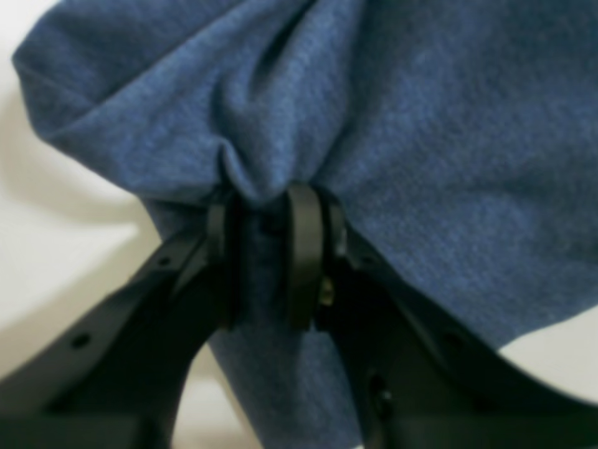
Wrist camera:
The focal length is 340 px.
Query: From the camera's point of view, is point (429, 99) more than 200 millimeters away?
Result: no
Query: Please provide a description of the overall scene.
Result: A piece of dark blue fabric is bunched and folded between the dark fingers of a gripper. The fabric extends across much of the view, above a pale, plain surface. The gripper fingers appear blurred at the bottom of the image.
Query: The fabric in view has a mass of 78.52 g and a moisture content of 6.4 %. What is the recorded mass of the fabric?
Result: The recorded mass of the fabric is 78.52 g.
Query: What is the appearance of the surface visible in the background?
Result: The surface is plain and off-white, with soft shadows on it.
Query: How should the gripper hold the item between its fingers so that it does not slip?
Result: Pinch a thick fold firmly.
